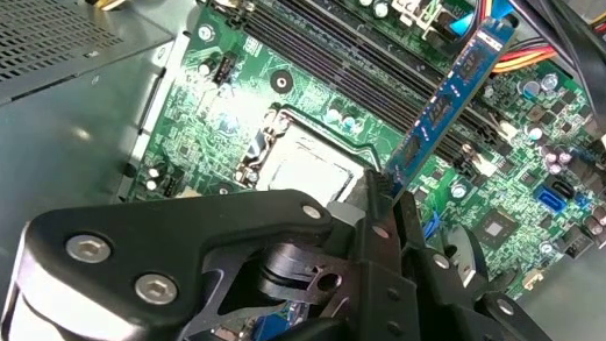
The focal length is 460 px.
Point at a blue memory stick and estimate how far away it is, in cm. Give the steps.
Location: (483, 51)
Edges: (392, 184), (503, 22)
Apparent size = √((503 − 392)² + (184 − 22)²) = 196 px
True size ≈ 6.3 cm
Depth = focal length × true size ÷ apparent size = 460 × 6.3 ÷ 196 = 14.8 cm
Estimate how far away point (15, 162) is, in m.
0.153
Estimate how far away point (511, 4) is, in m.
0.175
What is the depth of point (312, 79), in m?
0.238
